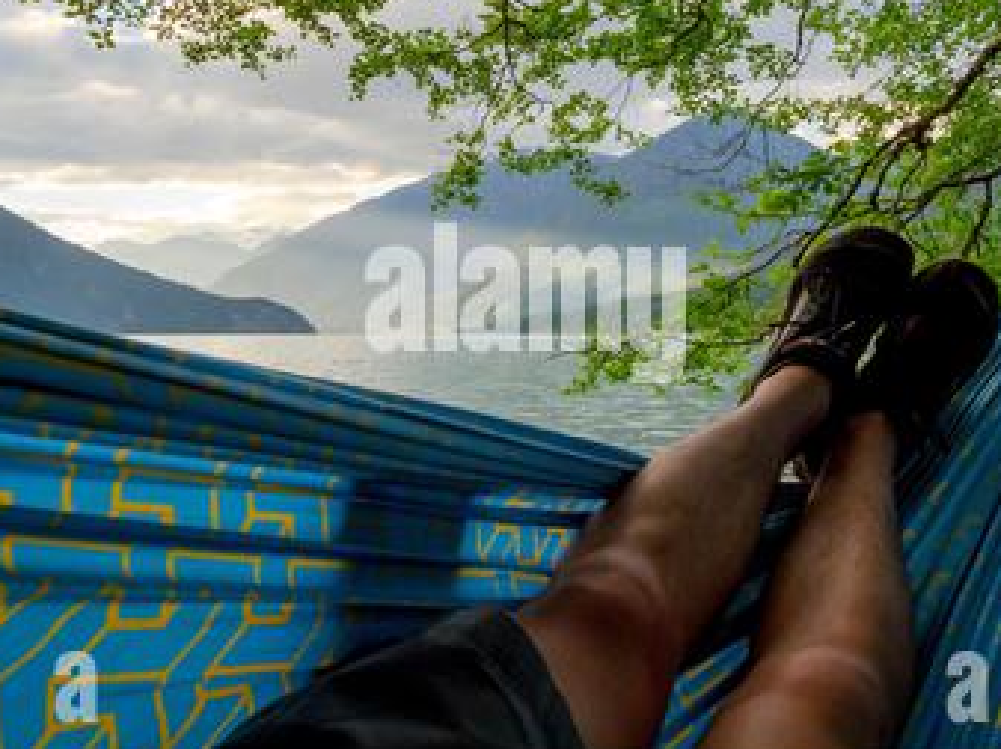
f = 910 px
Find the depth of the black hiking shoe at pixel (839, 316). Measure in centimetres. Roughly is fine. Just the number.
104
The spot at pixel (96, 423) — depth (centimetres)? Roughly is fine. Just the number.
55
Find the distance between the spot at pixel (717, 551) and the camera. Measure in centimetres. Roughly is fine. Just the number.
65
Quick one: depth of the spot at pixel (227, 578) (centimetres)? Roughly is fine. Just the number.
57
Need depth of the spot at pixel (298, 566) from the camera. Measure in centimetres. Roughly is fine. Just the number.
60
Could you work out the distance between the spot at pixel (96, 423) and the black hiking shoe at pixel (839, 316) (centimetres)? Roughly is fine. Just the number.
79
